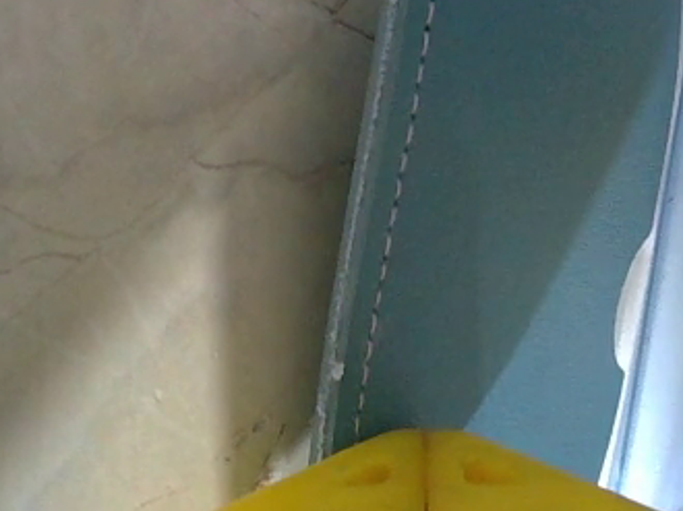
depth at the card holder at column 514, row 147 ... 9.3 cm
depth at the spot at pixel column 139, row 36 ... 7.1 cm
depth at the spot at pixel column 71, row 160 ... 7.1 cm
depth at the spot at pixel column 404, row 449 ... 8.6 cm
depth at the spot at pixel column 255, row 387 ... 9.1 cm
